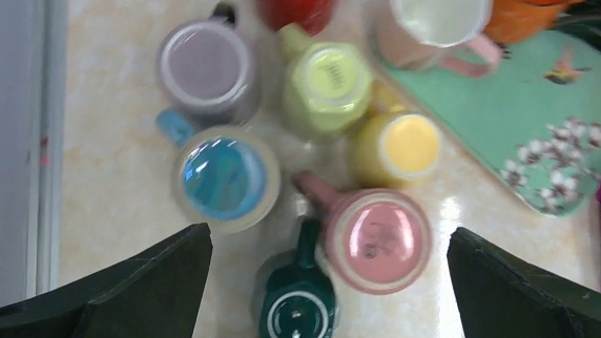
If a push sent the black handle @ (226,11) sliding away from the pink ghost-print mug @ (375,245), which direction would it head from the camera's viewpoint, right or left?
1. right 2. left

2

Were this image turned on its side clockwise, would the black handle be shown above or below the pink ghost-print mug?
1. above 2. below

1

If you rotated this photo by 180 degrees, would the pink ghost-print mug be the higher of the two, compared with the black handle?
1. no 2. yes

2

